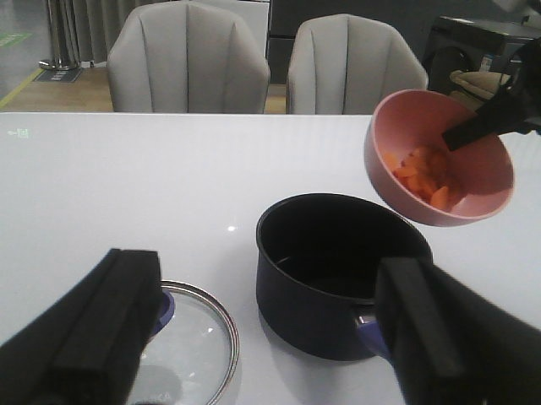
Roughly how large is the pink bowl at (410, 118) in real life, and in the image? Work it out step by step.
Physical size ~ 12.3 cm
Edges: (367, 137), (512, 185)
Apparent size = sqrt((512 - 367)**2 + (185 - 137)**2) = 153 px
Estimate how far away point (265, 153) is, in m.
0.760
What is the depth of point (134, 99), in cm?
119.2
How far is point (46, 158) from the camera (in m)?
0.669
